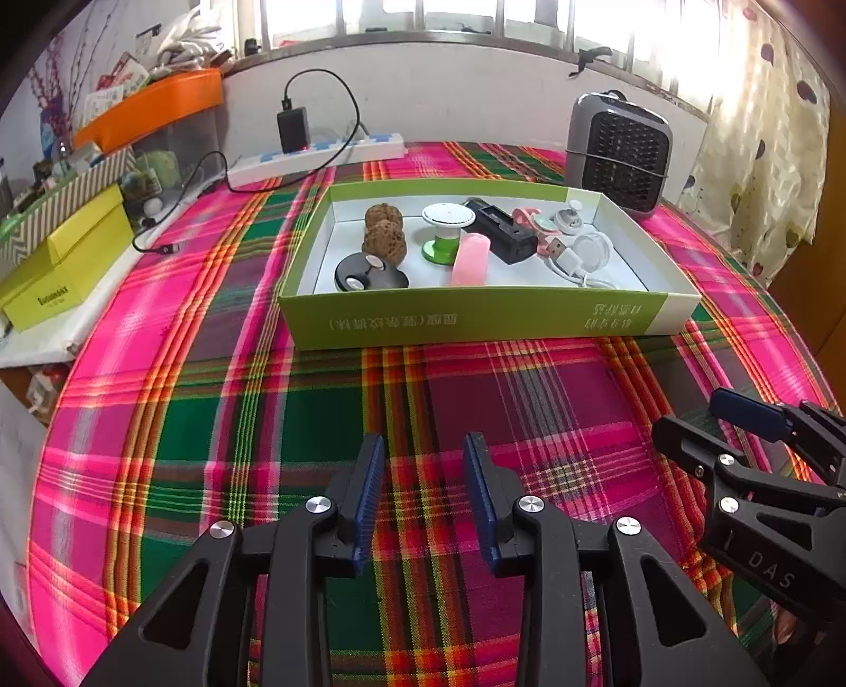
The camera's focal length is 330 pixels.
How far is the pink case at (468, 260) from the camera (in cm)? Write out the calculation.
Actual size ~ 1.8 cm
Opposite edges: (455, 258), (488, 264)
Apparent size = sqrt((488 - 455)**2 + (264 - 258)**2) = 34 px
Distance from the camera = focal length * actual size / apparent size = 330 * 1.8 / 34 = 17.5 cm
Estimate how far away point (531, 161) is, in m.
0.407
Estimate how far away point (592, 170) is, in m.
0.252
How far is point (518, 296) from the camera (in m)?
0.139
